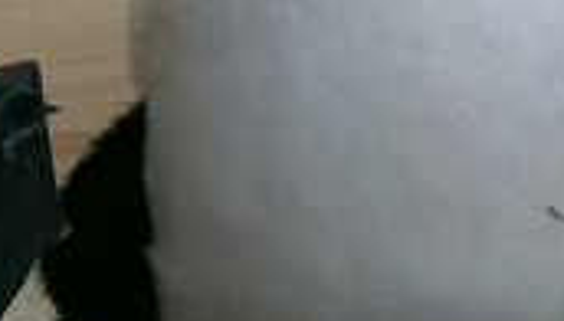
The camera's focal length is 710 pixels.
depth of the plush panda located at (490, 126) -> 9.2 centimeters
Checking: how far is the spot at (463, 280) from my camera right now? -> 9.3 centimeters
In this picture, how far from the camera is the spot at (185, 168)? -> 10.7 centimeters
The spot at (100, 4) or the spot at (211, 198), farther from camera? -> the spot at (100, 4)
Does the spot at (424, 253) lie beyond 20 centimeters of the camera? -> no
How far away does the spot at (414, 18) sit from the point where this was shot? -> 9.3 centimeters
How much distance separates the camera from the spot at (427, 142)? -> 9.3 centimeters
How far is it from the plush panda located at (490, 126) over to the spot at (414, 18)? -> 1.7 centimeters
